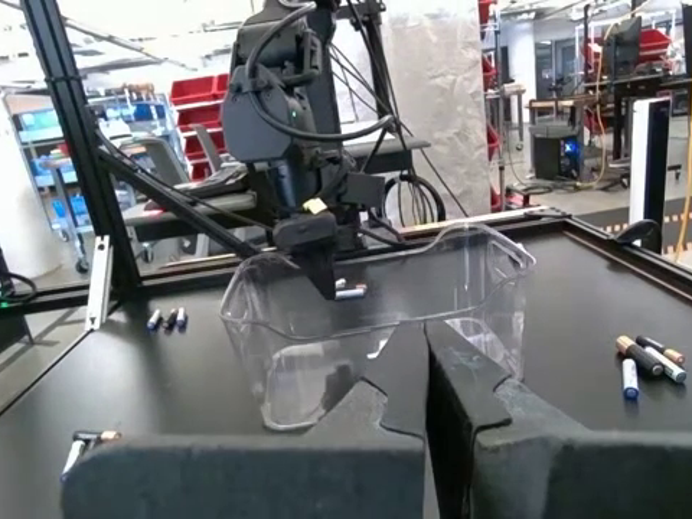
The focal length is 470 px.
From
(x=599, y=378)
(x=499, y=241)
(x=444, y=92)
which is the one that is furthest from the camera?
(x=444, y=92)

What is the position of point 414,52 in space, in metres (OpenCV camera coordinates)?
(0.254, -0.760, 1.714)

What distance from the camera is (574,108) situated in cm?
367.6

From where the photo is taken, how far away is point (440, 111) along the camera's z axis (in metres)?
1.765

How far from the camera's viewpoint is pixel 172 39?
3.517 m

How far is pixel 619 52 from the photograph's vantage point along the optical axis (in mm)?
3395

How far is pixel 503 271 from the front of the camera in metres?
0.402

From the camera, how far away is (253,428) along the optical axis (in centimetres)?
37.8

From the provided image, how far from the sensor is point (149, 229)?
839 mm

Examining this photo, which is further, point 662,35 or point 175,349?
point 662,35

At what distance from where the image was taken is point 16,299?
30.20 inches

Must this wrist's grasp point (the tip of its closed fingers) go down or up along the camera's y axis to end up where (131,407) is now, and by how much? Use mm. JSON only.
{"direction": "down", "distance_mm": 115}

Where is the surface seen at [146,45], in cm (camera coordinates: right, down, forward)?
(-145.6, -156.7, 349.8)

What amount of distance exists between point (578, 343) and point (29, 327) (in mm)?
767

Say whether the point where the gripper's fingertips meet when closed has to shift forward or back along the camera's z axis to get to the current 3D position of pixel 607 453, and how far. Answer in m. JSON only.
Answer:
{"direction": "back", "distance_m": 0.075}

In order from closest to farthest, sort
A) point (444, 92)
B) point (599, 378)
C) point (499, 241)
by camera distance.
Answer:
point (599, 378), point (499, 241), point (444, 92)

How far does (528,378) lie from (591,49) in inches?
160.48

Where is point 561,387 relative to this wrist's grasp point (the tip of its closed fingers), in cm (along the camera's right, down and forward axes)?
(15.7, 8.3, 25.9)

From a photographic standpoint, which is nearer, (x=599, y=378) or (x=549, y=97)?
(x=599, y=378)

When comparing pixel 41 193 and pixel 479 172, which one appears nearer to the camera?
pixel 479 172

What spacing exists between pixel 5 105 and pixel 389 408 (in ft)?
14.256

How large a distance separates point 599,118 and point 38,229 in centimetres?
441.7

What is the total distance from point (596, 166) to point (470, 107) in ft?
8.350

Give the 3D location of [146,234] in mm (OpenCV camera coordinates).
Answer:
(-349, -44, 841)

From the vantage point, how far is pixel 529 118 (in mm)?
3935

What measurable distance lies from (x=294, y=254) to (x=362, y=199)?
0.109 m

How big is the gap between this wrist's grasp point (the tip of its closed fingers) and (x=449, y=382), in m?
0.034
